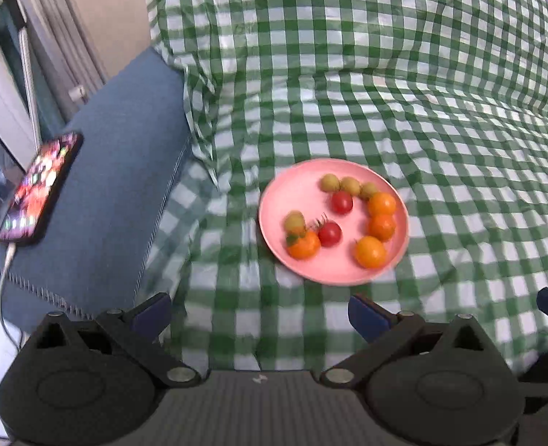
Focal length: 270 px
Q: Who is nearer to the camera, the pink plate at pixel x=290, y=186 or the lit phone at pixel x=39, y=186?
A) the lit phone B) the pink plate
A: A
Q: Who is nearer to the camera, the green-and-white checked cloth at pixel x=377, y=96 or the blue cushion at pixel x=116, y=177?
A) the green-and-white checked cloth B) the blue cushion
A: B
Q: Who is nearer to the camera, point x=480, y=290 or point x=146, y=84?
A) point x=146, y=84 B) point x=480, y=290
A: B
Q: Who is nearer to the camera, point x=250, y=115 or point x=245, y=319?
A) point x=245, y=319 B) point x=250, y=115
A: A
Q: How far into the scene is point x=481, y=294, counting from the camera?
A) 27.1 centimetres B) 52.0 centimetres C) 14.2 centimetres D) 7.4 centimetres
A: A
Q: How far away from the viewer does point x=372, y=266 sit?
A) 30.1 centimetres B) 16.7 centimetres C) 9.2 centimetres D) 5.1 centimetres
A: A
